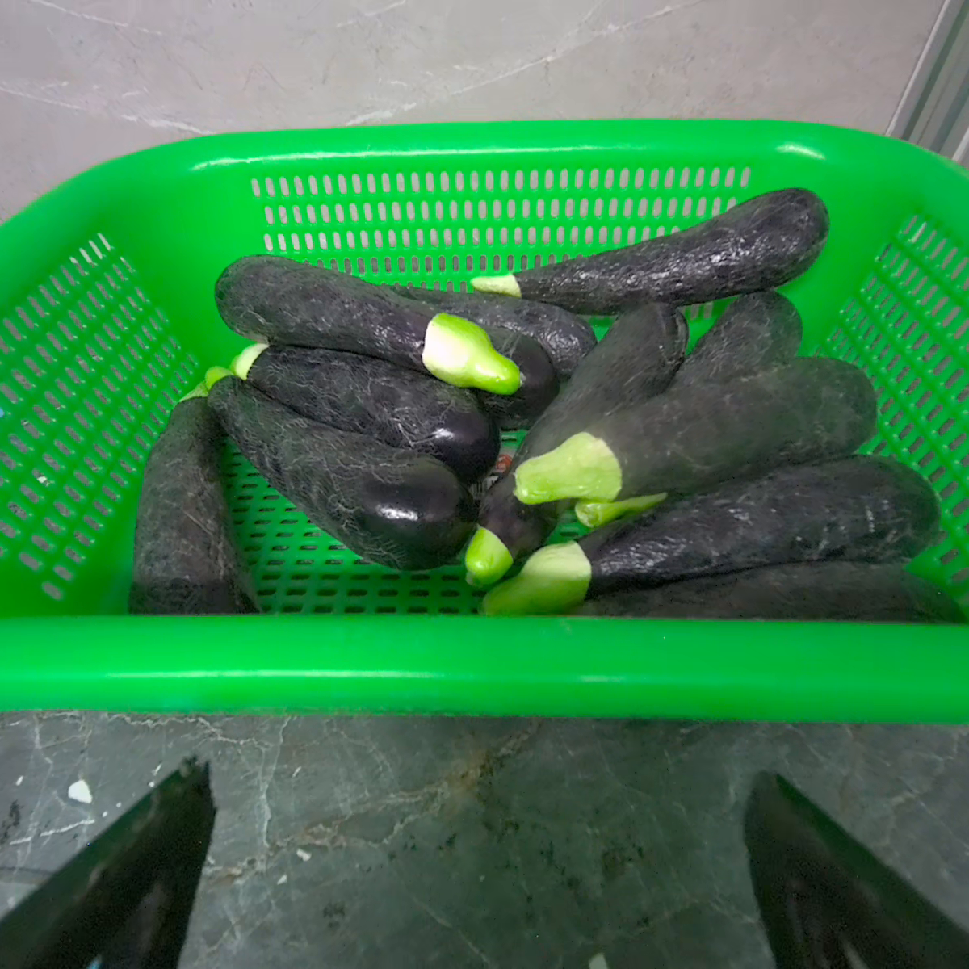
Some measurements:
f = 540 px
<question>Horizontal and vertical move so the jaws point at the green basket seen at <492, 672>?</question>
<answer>0.001 metres right, then 0.022 metres up</answer>
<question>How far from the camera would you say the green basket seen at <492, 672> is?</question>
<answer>around 0.089 metres</answer>
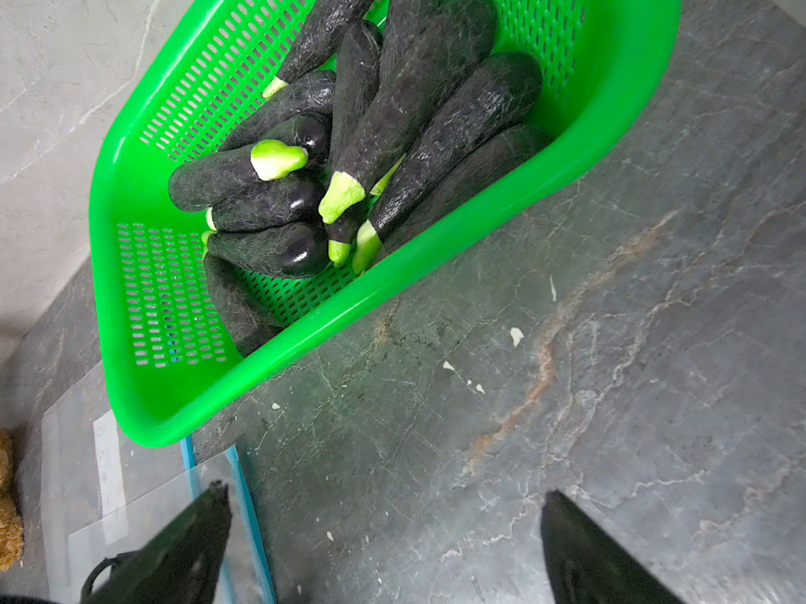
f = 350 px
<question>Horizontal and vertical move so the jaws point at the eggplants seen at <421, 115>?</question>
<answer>0.018 metres right, then 0.089 metres up</answer>
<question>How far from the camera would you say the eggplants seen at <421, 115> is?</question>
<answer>around 0.212 metres</answer>
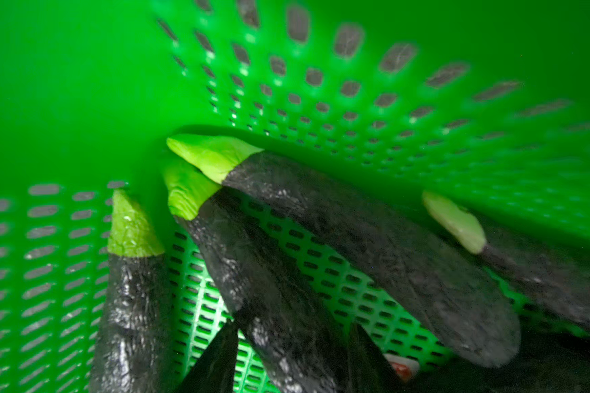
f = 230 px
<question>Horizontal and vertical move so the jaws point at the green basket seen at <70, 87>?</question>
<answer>0.058 metres left, then 0.087 metres up</answer>
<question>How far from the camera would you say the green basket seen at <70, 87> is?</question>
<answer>around 0.058 metres</answer>
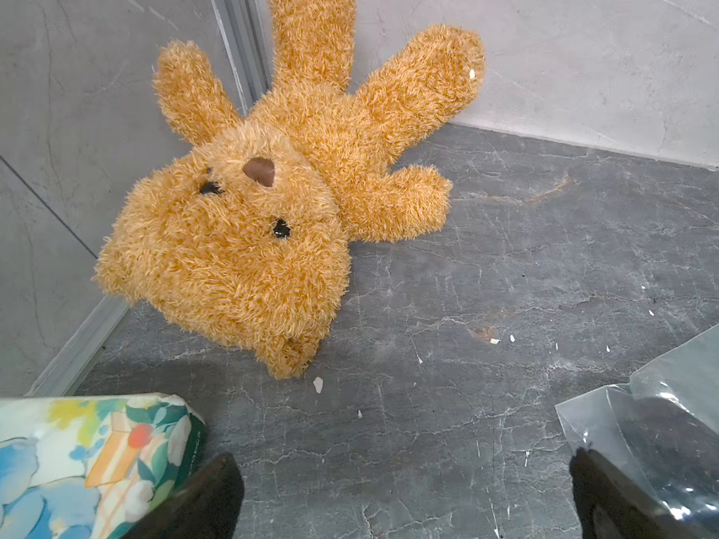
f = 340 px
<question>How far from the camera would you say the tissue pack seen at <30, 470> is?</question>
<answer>around 0.139 metres</answer>
